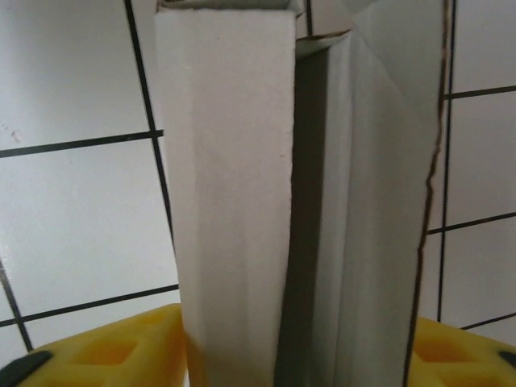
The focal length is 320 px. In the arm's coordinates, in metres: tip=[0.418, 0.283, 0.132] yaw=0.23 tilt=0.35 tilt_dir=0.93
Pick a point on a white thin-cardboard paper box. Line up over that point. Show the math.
White thin-cardboard paper box: at (230, 139)
Spot straight below the gripper: (213, 210)
Offset right in the image ≈ -0.012 m, after correcting for the viewing angle (in raw pixels, the point is right of the landing spot)
Offset up in the image ≈ 0.052 m
Image right, in the arm's axes = (cos(yaw), sin(yaw)) = (cos(0.23), sin(0.23)) = (0.974, 0.228)
Image up, in the arm's axes = (-sin(yaw), cos(yaw)) = (-0.228, 0.974)
Move = offset right · image right + offset up · image up = -0.012 · (0.974, 0.228) + 0.052 · (-0.228, 0.974) = (-0.024, 0.048) m
Goal = tip + move = (0.418, 0.283) + (-0.024, 0.048) = (0.394, 0.331) m
Distance to move = √((-0.024)² + 0.048²) = 0.054 m
Lined up before the move (within 0.02 m)? 0.054 ≥ 0.02, so no
